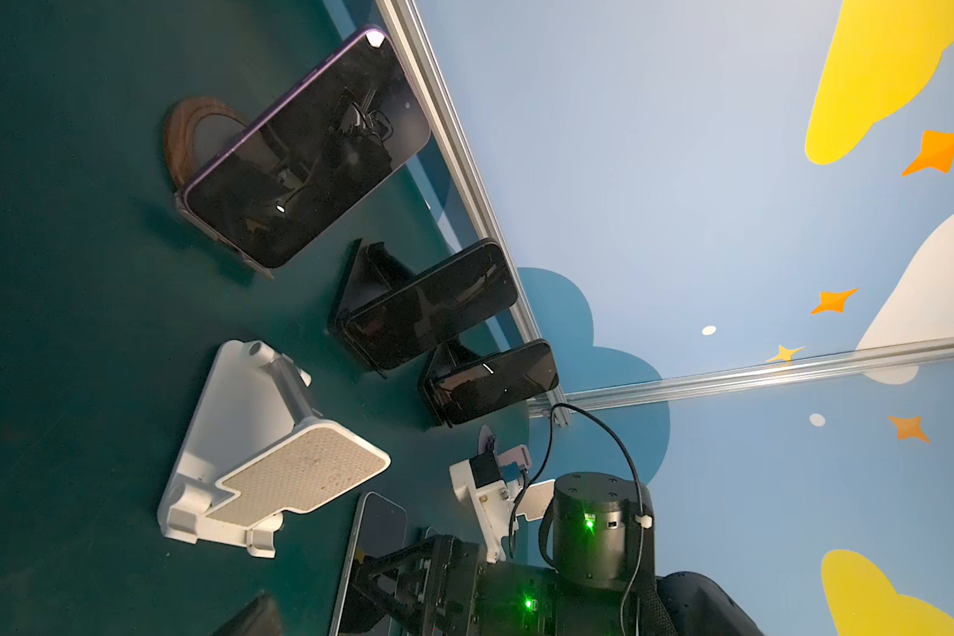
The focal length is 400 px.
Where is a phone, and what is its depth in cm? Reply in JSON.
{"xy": [342, 132], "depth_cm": 23.0}
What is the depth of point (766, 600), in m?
0.66
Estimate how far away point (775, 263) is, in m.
0.63
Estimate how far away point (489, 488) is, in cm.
43.5
